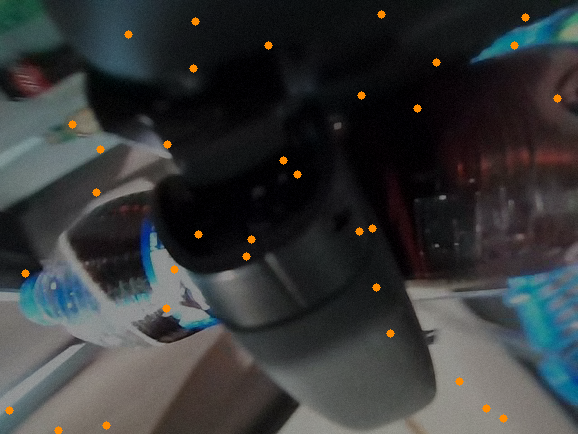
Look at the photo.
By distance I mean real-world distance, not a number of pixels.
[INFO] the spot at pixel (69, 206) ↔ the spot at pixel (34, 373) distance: 34 cm.
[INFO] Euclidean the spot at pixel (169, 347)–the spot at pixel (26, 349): 33 cm.
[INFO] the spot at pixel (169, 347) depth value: 82 cm.
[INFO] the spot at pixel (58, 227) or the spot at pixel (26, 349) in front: The spot at pixel (26, 349).
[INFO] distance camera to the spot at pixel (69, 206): 73 cm.
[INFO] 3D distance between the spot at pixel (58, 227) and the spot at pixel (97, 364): 31 cm.
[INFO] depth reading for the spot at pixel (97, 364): 66 cm.
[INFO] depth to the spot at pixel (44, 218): 71 cm.
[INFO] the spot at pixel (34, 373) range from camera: 57 cm.
